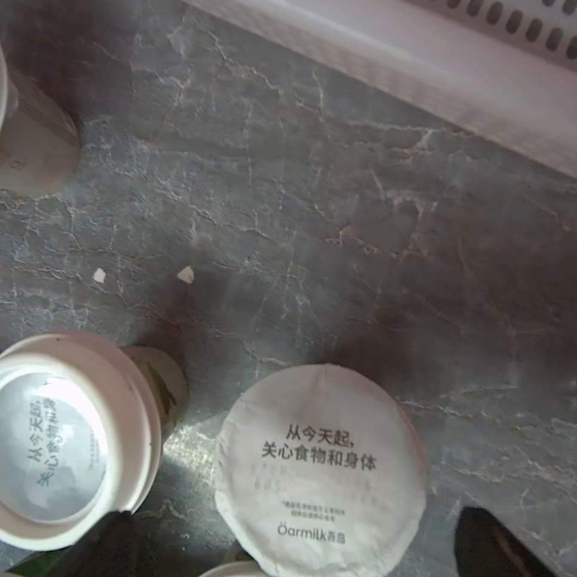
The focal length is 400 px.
Input: How far are the gripper fingertips from the flat white foil lid seen at <320, 476>, in millimeters? Roughly is fine. Number only.
Output: 47
